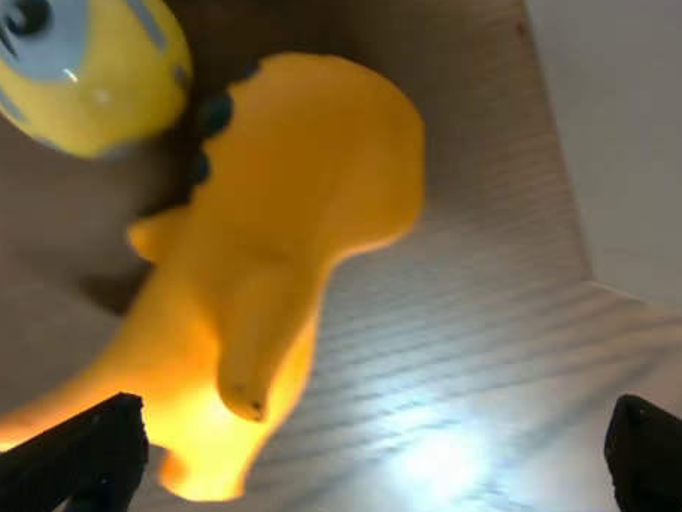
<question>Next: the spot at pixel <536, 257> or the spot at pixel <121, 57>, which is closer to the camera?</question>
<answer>The nearer one is the spot at pixel <121, 57>.</answer>
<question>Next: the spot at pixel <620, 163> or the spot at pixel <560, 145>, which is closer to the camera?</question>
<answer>The nearer one is the spot at pixel <620, 163>.</answer>
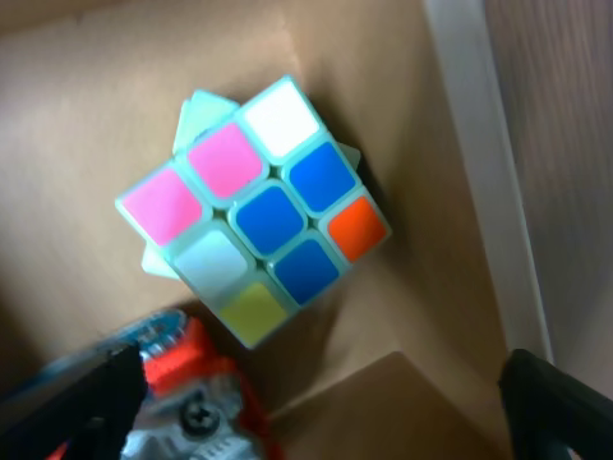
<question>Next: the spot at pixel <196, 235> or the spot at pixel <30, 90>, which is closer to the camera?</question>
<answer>The nearer one is the spot at pixel <196, 235>.</answer>
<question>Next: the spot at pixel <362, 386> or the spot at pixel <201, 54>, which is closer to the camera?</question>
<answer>The nearer one is the spot at pixel <201, 54>.</answer>
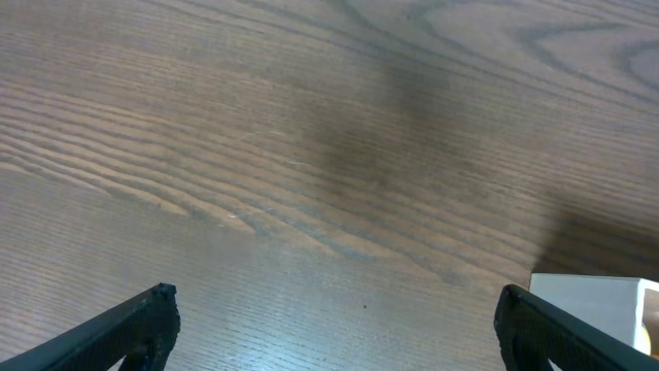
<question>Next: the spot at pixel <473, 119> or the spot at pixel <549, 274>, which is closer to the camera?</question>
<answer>The nearer one is the spot at pixel <549, 274>.</answer>
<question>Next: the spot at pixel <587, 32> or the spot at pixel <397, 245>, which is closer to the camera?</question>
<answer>The nearer one is the spot at pixel <397, 245>.</answer>
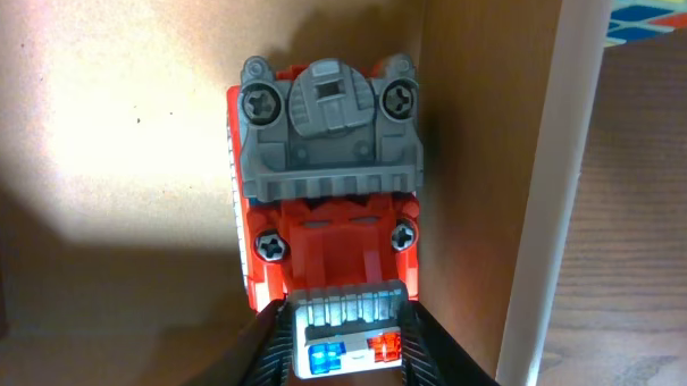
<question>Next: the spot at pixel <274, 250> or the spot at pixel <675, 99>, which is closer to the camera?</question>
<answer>The nearer one is the spot at pixel <274, 250>.</answer>
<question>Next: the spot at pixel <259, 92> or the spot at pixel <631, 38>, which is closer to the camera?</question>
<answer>The nearer one is the spot at pixel <259, 92>.</answer>
